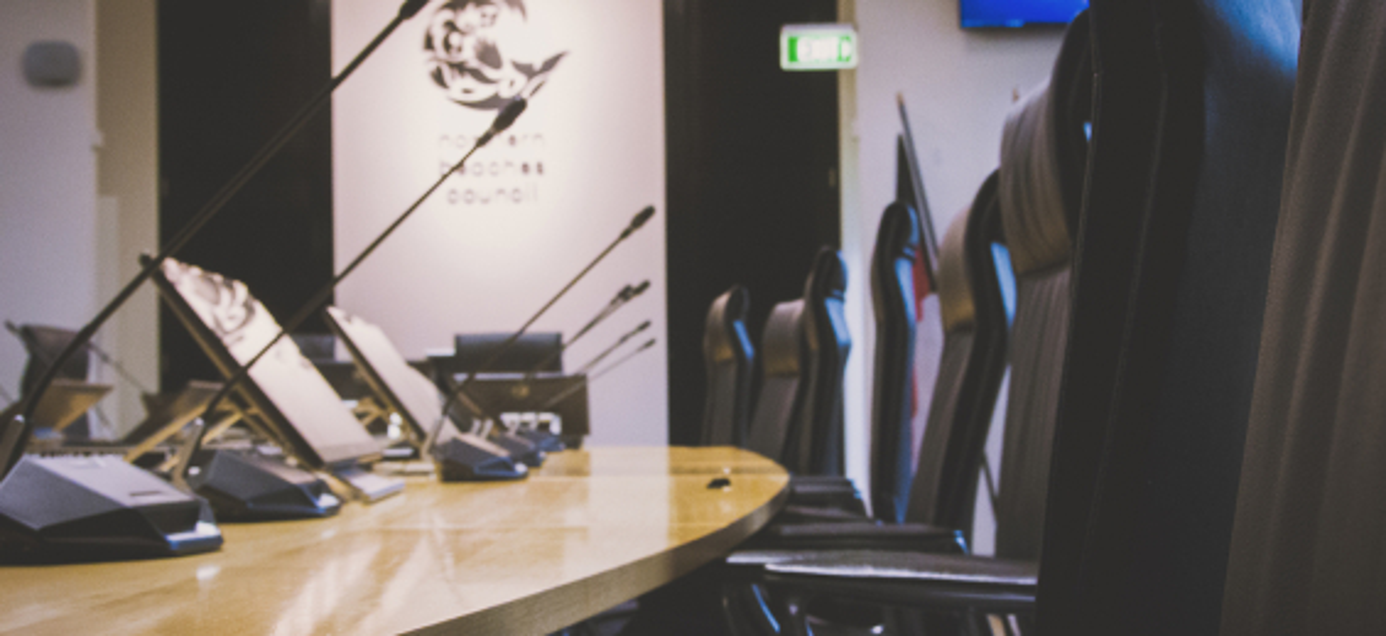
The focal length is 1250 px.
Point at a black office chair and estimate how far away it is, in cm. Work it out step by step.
Position in the image: (1026, 394)
Endpoints: (933, 610), (1085, 20)
Span in pixels = √((1085 - 933)² + (610 - 20)²) = 609 px
Real span ≈ 79.8 cm
Distance = focal length × real span / span in pixels = 1250 × 79.8 / 609 = 163.8 cm
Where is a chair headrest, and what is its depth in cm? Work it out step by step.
Position in the image: (1033, 187)
Endpoints: (1029, 96), (1036, 268)
Span in pixels = √((1036 - 1029)² + (268 - 96)²) = 172 px
Real span ≈ 22.7 cm
Distance = focal length × real span / span in pixels = 1250 × 22.7 / 172 = 165.0 cm
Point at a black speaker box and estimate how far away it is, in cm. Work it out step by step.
Position in the image: (258, 487)
Endpoints: (190, 472), (339, 504)
Span in pixels = √((339 - 190)² + (504 - 472)²) = 152 px
Real span ≈ 17.5 cm
Distance = focal length × real span / span in pixels = 1250 × 17.5 / 152 = 143.9 cm
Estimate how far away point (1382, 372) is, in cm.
71.8
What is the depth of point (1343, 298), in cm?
74.6
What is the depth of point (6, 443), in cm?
117.3
